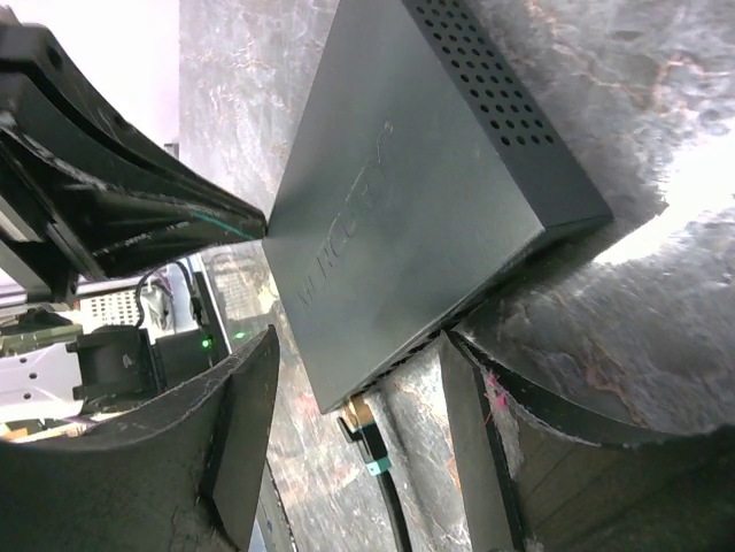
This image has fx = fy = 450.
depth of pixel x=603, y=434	65 millimetres
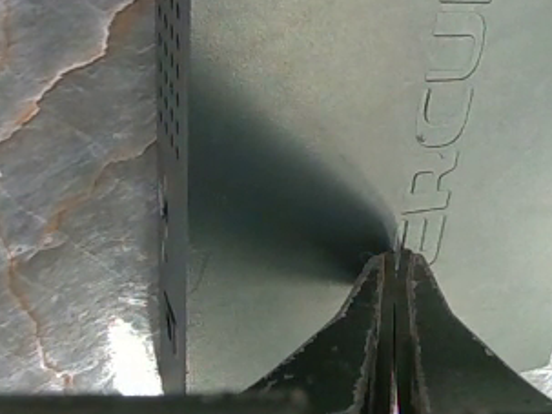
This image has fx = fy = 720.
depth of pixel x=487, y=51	130 millimetres
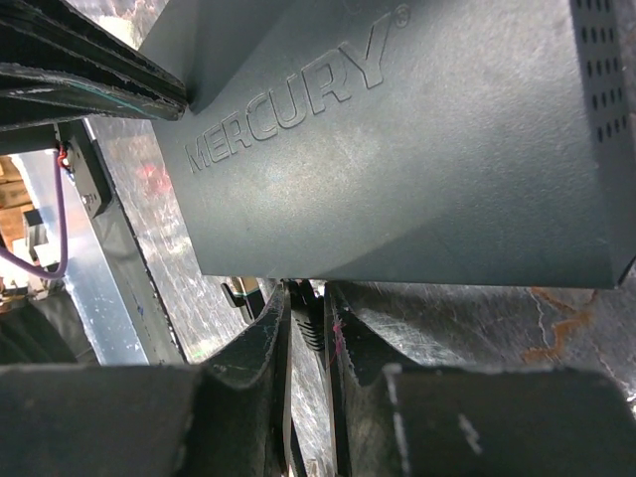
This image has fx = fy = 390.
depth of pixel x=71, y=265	638 millimetres
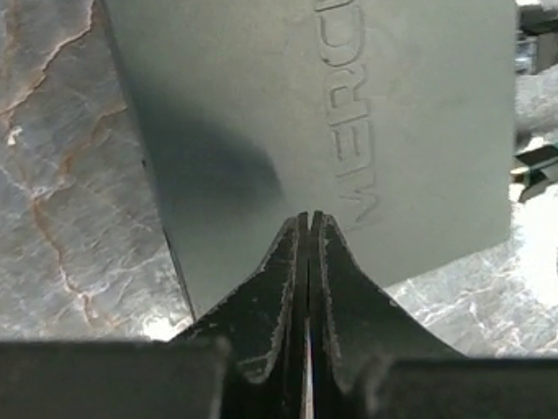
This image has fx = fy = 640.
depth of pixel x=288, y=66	144 millimetres
